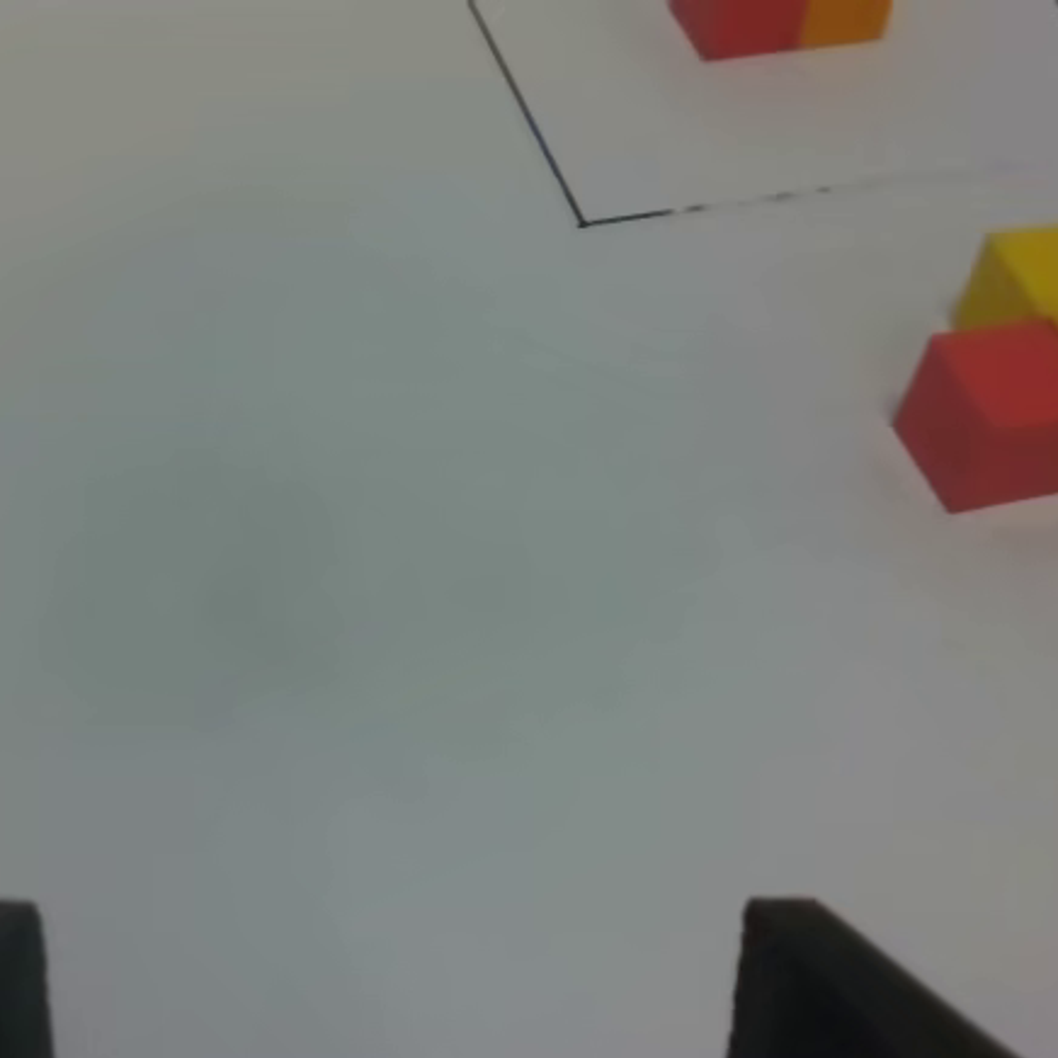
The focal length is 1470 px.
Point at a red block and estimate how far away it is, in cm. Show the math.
Position in the image: (1005, 411)
Opposite edges: (985, 328), (1017, 497)
Size in pixels = sqrt((1017 - 985)^2 + (497 - 328)^2) = 172 px
True size ≈ 5.3 cm
Depth = focal length * true size / size in pixels = 1470 * 5.3 / 172 = 45.3 cm
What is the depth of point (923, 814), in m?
0.401
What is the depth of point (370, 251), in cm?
53.1
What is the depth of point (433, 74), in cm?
59.2
